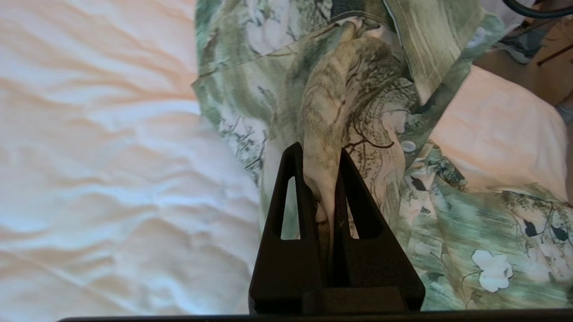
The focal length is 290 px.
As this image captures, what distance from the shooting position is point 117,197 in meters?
0.293

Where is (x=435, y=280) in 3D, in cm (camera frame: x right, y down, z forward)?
(15.6, 12.2, 30.5)

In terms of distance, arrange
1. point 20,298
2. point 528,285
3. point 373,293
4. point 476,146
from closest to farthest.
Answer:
1. point 373,293
2. point 20,298
3. point 528,285
4. point 476,146

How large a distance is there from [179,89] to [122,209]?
0.495ft

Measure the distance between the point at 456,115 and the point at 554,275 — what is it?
0.225 m

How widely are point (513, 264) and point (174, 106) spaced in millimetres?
419

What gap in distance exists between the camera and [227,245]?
11.69 inches

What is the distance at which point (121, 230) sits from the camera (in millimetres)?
284

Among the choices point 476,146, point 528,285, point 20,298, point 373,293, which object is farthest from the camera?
point 476,146

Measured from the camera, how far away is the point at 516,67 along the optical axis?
147.0cm

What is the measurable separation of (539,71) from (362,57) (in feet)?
6.245

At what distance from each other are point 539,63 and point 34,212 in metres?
2.051

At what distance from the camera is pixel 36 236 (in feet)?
0.878

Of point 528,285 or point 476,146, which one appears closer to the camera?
point 528,285

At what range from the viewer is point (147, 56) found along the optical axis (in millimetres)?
357

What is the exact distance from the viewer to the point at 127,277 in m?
0.271

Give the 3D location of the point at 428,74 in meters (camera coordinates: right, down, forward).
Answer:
(0.062, -0.039, 0.127)

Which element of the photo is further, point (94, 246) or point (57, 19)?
point (57, 19)

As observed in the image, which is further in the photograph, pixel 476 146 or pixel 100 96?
pixel 476 146

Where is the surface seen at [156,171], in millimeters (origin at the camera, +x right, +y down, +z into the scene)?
(-138, 8, 310)

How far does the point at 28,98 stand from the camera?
1.028 ft

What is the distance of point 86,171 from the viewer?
29.6 centimetres

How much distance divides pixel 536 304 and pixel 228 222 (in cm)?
34.5
